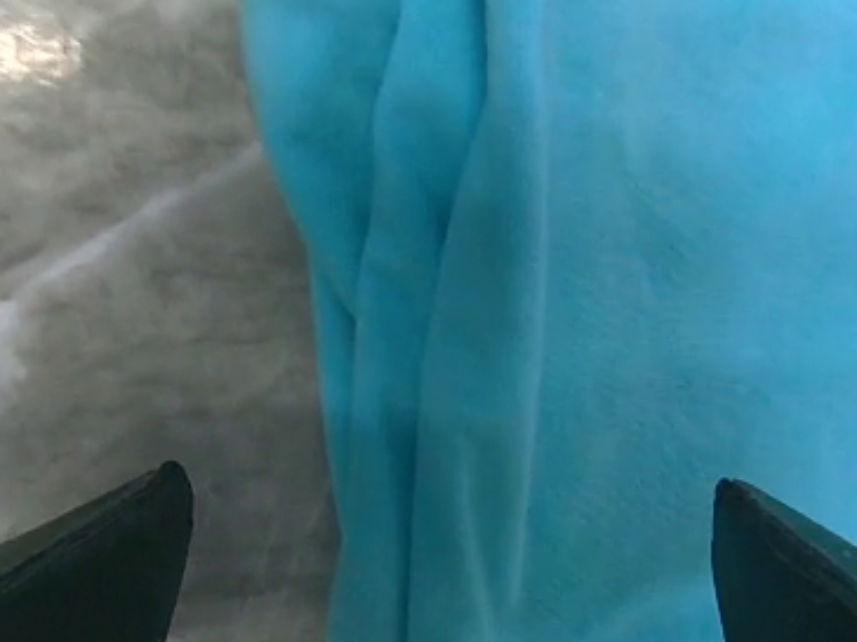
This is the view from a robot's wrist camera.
Question: lateral offset of the cloth @ (782, 156) from the end effector's fingertips.
Answer: right by 6.2 cm

Question: How far is the cloth @ (782, 156) in front of your fingers, counting only the gripper's forward direction?
Answer: 6.4 cm

